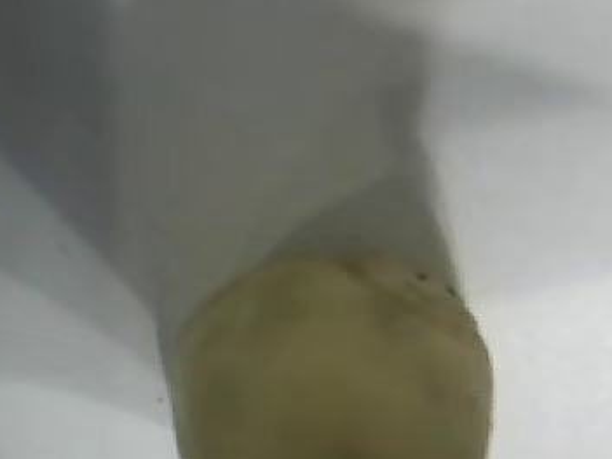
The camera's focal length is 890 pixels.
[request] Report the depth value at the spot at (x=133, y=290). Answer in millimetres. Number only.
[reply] 133
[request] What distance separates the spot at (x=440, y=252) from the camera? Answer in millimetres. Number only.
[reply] 124
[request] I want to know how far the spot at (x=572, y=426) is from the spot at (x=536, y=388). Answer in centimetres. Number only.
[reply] 1.0
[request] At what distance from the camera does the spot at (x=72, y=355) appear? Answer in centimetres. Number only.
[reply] 14.0
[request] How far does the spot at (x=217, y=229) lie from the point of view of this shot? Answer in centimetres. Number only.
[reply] 12.6
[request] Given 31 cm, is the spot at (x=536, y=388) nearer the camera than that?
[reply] Yes
